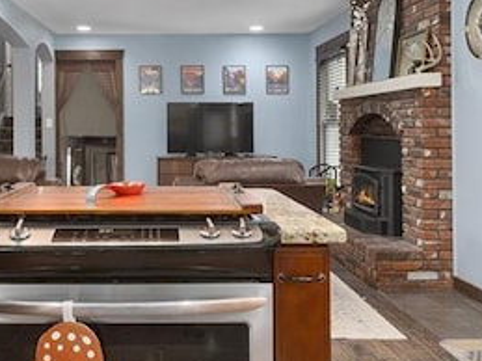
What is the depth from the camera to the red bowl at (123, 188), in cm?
184.4
